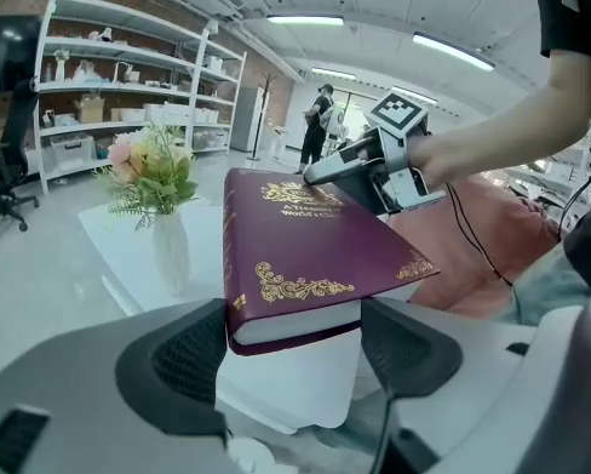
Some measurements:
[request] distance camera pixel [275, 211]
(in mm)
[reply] Estimated at 141 mm.
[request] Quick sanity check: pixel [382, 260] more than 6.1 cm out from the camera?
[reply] Yes.
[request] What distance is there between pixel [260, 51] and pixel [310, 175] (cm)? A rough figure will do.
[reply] 529 cm or so.
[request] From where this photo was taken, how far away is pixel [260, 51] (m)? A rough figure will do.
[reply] Close to 3.08 m.
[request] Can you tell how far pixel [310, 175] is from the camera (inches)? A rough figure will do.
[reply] Its depth is about 9 in.
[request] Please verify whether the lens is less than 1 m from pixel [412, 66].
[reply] No.
